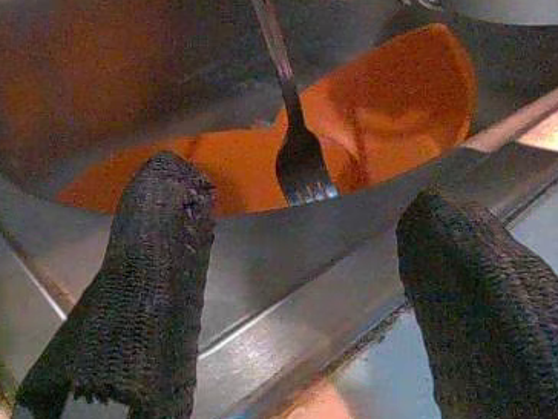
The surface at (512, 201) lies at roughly 173 mm from the camera.
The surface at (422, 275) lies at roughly 95 mm from the camera.
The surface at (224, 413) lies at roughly 126 mm from the camera.
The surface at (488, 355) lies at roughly 72 mm from the camera.
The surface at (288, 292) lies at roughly 149 mm from the camera.
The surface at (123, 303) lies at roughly 68 mm from the camera.
